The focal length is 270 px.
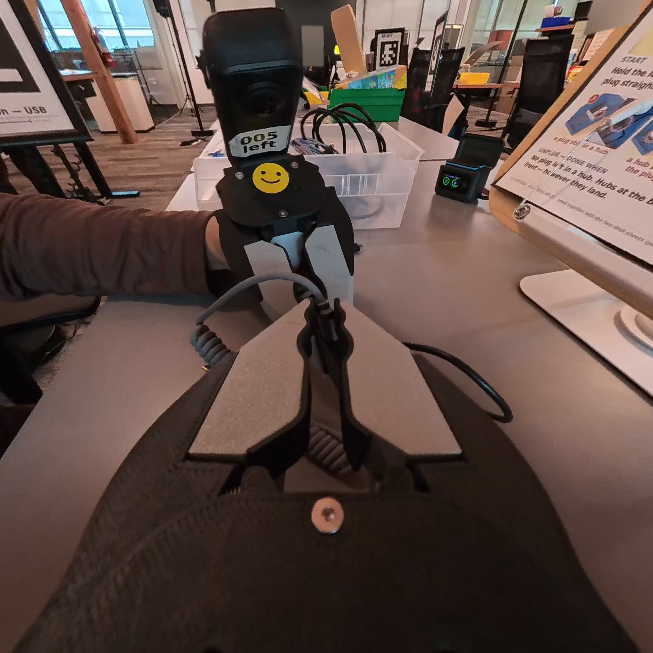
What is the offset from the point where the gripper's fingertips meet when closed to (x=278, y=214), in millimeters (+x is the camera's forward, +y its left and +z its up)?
(35, 32, 63)

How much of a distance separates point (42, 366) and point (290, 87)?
1.606 m

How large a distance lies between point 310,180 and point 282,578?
0.697 ft

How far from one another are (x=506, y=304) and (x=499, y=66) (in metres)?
6.731

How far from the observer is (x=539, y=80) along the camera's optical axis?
74.12 inches

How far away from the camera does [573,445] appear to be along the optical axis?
18.3 centimetres

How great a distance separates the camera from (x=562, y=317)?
266 millimetres

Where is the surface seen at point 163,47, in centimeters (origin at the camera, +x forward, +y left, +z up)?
(474.7, 282.0, 483.5)

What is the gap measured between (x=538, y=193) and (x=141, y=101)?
6.339 metres

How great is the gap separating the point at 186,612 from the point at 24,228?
368mm

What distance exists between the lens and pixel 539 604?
0.132 ft

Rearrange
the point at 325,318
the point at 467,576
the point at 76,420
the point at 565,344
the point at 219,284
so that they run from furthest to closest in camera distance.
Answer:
the point at 219,284 → the point at 565,344 → the point at 76,420 → the point at 325,318 → the point at 467,576

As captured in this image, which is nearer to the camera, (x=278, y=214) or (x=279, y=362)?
(x=279, y=362)

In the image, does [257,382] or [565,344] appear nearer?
[257,382]

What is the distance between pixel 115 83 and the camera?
4.076 m

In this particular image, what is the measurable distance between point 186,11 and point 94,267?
745.3 centimetres

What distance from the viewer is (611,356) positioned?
0.232 m

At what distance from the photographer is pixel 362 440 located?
7.0 cm

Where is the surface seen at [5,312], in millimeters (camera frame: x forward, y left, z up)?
(378, 442, 20)

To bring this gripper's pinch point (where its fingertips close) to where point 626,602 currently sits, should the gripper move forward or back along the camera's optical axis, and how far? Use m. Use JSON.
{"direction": "back", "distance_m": 0.023}

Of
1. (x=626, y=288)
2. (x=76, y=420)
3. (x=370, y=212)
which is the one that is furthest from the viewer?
(x=370, y=212)

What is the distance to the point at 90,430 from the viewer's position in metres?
0.192

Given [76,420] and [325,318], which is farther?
[76,420]

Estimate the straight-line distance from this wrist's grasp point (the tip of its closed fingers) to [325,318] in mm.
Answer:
11

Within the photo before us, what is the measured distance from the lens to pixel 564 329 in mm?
261

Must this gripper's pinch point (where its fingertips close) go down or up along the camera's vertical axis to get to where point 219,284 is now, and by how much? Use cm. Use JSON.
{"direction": "up", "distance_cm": 3.3}

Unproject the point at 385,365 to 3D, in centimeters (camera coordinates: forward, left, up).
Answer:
(9.0, -2.0, -1.3)
